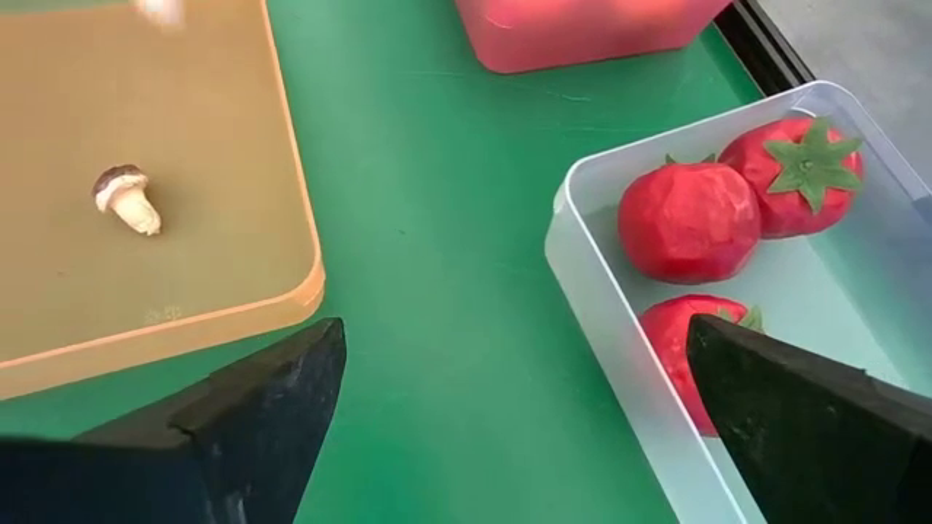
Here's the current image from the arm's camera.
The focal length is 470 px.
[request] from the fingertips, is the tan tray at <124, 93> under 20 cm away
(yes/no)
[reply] no
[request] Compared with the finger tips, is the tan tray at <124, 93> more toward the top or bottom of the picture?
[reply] top
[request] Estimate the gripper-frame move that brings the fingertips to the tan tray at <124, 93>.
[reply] 21.3 cm left, 5.1 cm up and 19.9 cm forward
